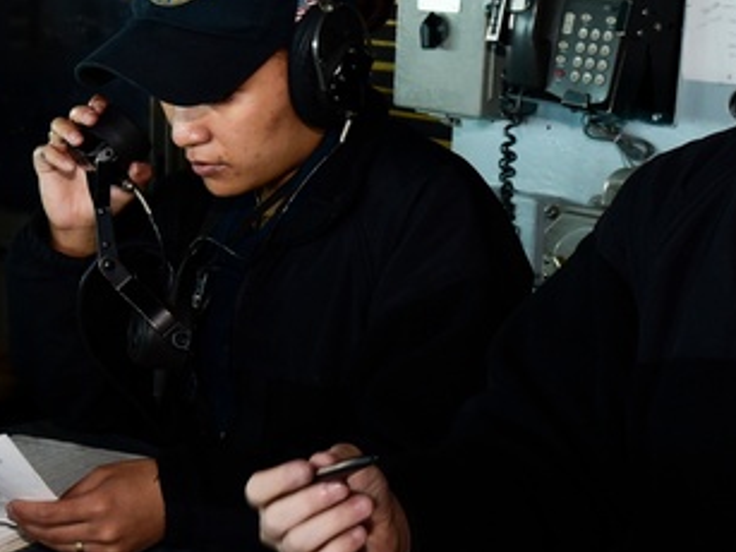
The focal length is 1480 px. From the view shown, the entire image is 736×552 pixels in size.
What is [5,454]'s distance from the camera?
1.60 m

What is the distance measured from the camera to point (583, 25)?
9.25ft

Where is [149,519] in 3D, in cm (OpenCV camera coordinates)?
(-23, 25, 157)

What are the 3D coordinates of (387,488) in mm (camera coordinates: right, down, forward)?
(19, 200, 1410)

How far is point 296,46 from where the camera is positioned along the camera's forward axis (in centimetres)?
191

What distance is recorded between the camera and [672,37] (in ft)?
9.30

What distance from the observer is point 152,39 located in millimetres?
1900

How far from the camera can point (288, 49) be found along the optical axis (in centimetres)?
192

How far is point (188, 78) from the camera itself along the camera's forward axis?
1.86 meters

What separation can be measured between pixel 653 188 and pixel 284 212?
50 cm

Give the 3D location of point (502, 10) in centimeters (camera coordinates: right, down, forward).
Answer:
(27, -53, 295)

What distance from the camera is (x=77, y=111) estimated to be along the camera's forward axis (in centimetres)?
210

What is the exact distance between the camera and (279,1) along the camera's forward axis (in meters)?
1.90
